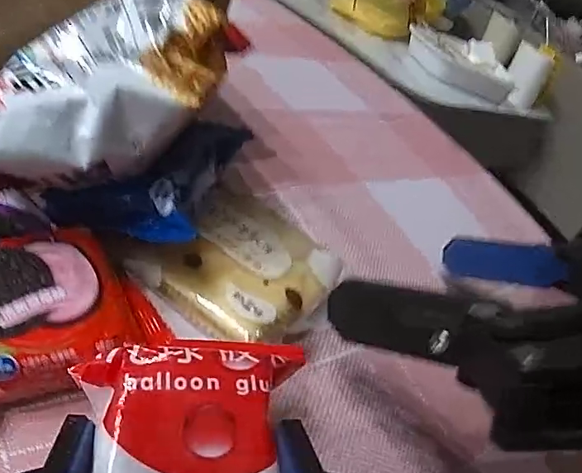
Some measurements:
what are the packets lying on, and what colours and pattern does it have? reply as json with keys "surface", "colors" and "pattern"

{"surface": "tablecloth", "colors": ["pink", "white"], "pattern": "checkered"}

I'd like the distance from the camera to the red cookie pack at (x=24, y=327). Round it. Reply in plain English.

It's about 15 centimetres away.

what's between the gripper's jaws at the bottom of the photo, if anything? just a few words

a red and white packet

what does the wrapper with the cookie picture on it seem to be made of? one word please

plastic

